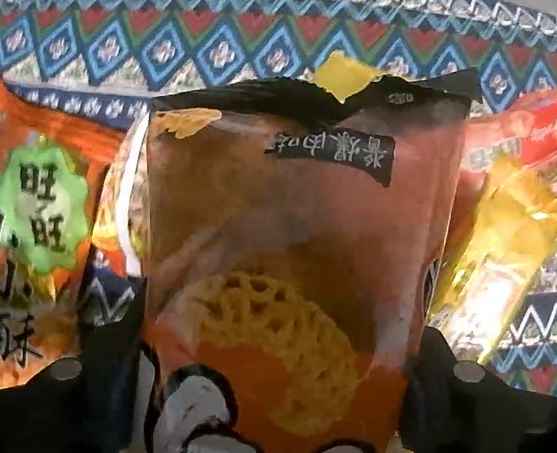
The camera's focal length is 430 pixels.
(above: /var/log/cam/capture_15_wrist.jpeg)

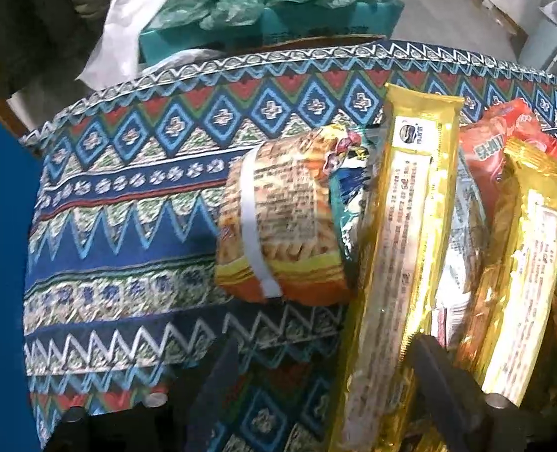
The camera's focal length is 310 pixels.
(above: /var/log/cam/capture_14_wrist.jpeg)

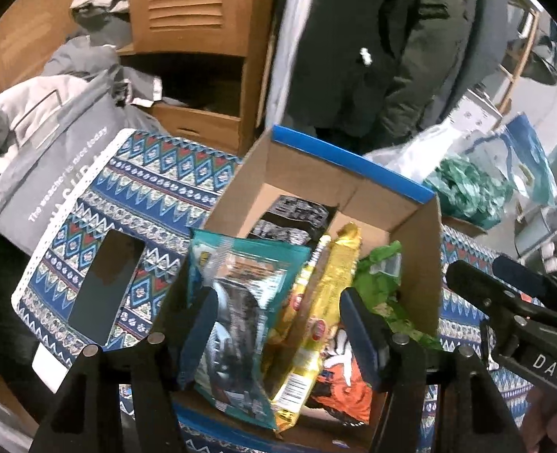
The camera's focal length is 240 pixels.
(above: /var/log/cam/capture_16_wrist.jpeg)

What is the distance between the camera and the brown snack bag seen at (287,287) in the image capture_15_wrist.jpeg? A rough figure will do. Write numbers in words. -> Eight centimetres.
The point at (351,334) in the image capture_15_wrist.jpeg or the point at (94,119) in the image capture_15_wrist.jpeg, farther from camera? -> The point at (94,119) in the image capture_15_wrist.jpeg.
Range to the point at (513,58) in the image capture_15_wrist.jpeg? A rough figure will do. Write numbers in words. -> Twenty-four centimetres.
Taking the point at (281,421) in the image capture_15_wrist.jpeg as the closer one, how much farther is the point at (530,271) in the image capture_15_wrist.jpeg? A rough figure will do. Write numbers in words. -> Five centimetres.
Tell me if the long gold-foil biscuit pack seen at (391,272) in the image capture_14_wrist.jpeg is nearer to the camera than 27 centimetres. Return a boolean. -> True
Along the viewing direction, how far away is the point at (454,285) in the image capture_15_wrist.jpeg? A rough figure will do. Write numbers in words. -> Fourteen centimetres.
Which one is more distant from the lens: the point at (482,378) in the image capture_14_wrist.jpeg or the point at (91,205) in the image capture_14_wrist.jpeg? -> The point at (91,205) in the image capture_14_wrist.jpeg.
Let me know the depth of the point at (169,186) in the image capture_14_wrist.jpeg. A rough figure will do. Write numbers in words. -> Twenty centimetres.
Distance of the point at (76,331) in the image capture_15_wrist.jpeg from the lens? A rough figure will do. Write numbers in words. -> Eighteen centimetres.
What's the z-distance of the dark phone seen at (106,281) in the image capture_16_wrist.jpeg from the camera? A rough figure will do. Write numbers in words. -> Twenty-six centimetres.
